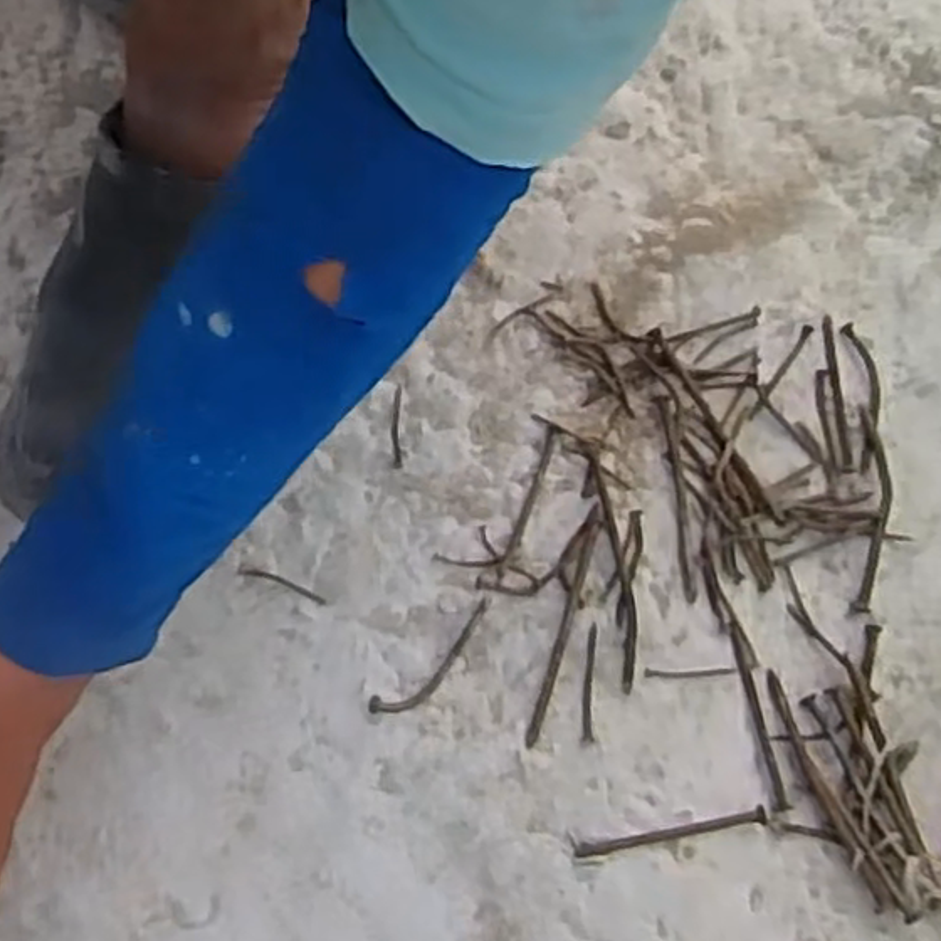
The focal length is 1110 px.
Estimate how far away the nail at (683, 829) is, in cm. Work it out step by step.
Endpoints: (571, 854), (769, 814)
Real span ≈ 7.8 cm
Span in pixels = sqrt((769 - 571)^2 + (854 - 814)^2) = 202 px
Distance from the camera = focal length * real span / span in pixels = 1110 * 7.8 / 202 = 42.9 cm
